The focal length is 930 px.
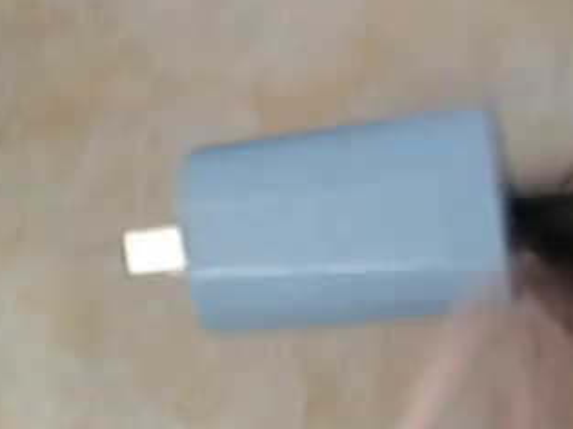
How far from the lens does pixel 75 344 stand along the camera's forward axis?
218mm

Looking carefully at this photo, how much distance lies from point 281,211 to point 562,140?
0.302ft

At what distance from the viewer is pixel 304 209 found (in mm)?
128

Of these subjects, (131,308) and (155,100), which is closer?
(131,308)

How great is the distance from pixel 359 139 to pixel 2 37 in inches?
7.21

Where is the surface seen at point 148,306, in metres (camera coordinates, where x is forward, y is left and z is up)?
(0.215, 0.032, -0.021)

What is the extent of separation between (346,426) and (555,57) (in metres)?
0.10

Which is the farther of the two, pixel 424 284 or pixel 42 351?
pixel 42 351

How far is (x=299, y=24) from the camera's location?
23.8 centimetres

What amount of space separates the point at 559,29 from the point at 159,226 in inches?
4.20

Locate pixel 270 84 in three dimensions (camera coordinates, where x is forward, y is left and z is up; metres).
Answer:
(0.233, 0.004, 0.033)

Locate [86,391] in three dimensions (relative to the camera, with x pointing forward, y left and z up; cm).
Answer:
(21.1, 4.6, -4.1)

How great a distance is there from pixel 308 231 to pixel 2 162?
5.97 inches

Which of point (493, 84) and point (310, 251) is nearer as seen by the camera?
point (310, 251)

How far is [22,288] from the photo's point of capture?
231mm

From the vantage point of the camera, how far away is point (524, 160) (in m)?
0.20

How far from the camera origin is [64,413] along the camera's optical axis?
210 millimetres

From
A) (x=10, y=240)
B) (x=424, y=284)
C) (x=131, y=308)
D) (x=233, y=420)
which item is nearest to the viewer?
(x=424, y=284)

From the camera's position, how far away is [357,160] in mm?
129

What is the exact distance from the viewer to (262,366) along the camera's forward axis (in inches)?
7.80

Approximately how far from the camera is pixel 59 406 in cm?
21.2

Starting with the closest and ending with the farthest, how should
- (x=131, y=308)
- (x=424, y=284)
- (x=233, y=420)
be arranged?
(x=424, y=284), (x=233, y=420), (x=131, y=308)
